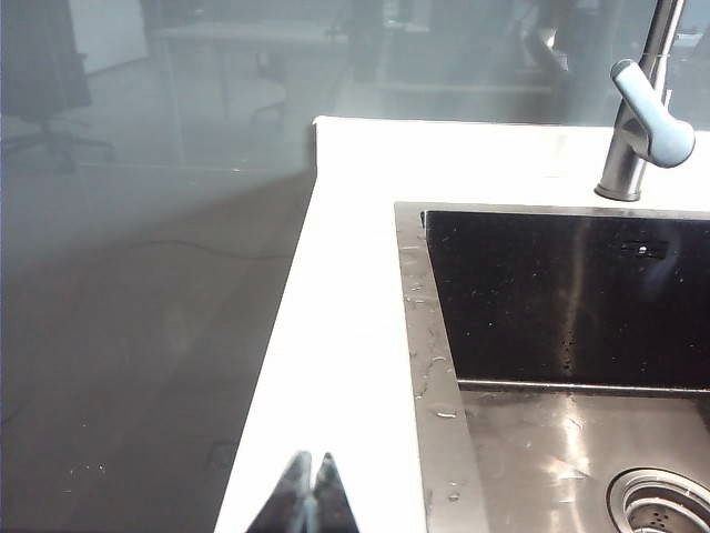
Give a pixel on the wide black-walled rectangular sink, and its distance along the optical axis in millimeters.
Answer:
(533, 321), 519 millimeters

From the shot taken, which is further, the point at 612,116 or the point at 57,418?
the point at 57,418

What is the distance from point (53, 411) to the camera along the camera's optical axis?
78.1 centimetres

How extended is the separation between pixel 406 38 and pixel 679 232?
34.4 centimetres

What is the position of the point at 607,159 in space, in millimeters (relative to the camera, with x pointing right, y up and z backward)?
(258, 115, -537)

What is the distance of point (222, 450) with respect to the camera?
2.717 ft

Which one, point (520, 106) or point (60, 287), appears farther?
point (60, 287)

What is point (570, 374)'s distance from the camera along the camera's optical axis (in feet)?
1.806

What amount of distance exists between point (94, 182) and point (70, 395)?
0.353m

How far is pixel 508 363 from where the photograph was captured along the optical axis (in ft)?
1.781

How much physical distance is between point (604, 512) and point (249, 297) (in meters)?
0.478

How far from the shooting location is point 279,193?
0.627 m

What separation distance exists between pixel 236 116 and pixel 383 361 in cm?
41.8

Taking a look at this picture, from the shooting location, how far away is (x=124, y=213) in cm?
63.7

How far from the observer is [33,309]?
2.287 ft

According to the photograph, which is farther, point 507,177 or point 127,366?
point 127,366

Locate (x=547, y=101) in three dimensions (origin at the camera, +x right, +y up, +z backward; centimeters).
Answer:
(21.4, 19.5, -59.3)

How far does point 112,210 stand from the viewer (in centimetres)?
63.4
